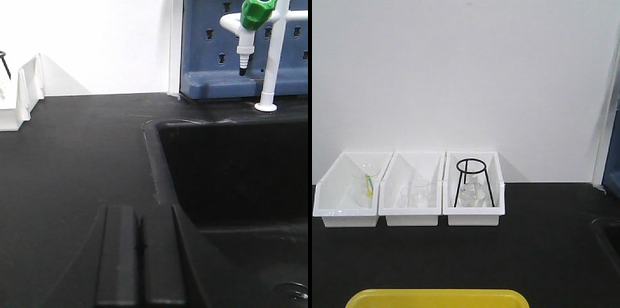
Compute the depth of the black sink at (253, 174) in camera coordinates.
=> roughly 716mm
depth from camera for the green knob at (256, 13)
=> roughly 424mm
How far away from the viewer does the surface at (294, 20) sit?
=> roughly 624mm
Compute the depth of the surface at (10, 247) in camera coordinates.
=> roughly 342mm
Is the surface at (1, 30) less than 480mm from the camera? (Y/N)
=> N
